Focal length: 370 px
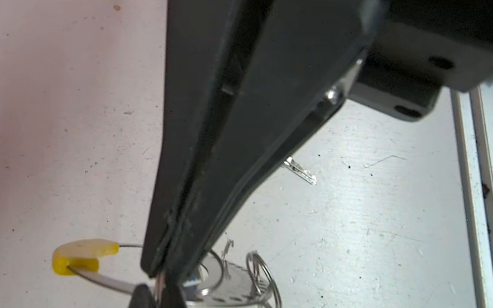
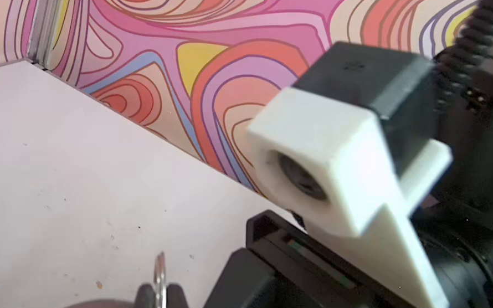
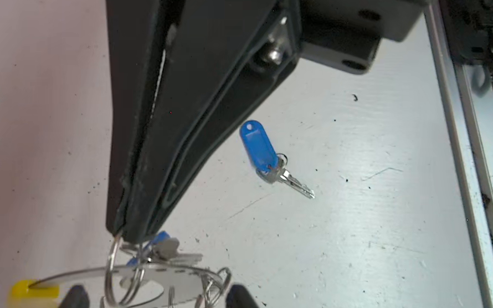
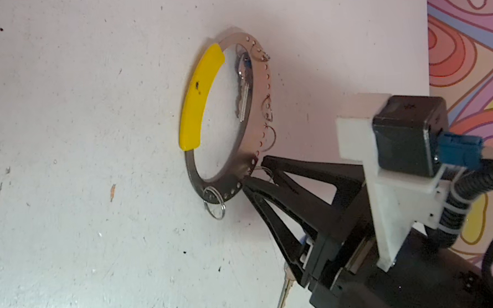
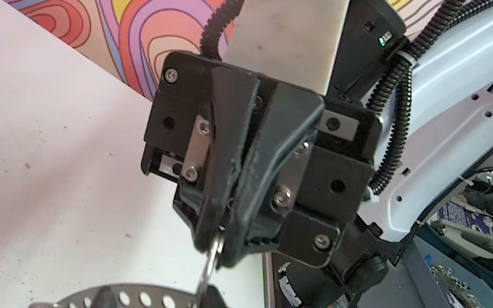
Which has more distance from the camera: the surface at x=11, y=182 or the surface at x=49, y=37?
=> the surface at x=49, y=37
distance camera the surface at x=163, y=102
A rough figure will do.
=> around 7 inches
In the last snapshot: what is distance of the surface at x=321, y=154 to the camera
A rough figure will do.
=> around 7 inches
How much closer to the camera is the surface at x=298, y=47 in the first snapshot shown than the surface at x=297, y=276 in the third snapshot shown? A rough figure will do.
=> 10 inches
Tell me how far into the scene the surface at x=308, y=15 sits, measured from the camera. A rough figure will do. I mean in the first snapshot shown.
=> around 3 inches
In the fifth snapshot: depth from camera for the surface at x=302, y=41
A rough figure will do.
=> around 7 inches
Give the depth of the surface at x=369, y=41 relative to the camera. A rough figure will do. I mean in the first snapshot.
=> around 3 inches
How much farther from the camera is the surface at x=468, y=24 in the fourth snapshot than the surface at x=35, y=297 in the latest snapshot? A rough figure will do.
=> 20 inches
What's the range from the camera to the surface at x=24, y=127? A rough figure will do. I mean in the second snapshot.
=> around 20 inches
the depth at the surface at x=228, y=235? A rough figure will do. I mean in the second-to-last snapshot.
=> around 12 inches
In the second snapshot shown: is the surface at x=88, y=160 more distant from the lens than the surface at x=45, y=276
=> yep
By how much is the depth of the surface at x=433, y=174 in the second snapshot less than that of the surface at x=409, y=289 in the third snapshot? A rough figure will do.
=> 9 inches
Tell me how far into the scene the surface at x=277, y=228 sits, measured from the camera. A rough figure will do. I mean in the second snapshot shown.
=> around 7 inches
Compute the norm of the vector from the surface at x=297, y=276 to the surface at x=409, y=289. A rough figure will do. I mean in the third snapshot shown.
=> around 3 inches
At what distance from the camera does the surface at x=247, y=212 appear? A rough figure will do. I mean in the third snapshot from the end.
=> around 14 inches
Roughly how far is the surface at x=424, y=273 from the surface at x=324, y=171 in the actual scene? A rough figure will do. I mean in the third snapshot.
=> around 4 inches
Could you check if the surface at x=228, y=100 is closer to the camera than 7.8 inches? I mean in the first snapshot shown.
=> yep
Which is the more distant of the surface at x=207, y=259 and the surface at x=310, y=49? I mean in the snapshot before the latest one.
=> the surface at x=310, y=49
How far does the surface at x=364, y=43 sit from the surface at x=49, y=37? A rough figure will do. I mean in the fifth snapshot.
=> around 23 inches
